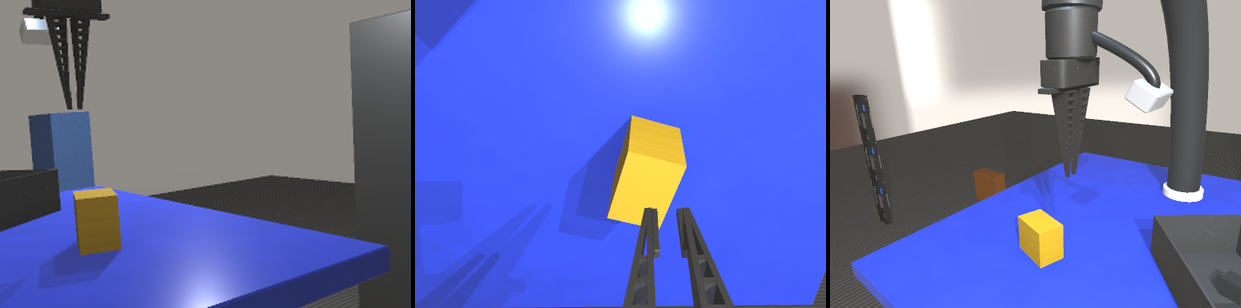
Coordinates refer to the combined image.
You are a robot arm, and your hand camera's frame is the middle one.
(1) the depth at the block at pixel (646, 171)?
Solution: 25.8 centimeters
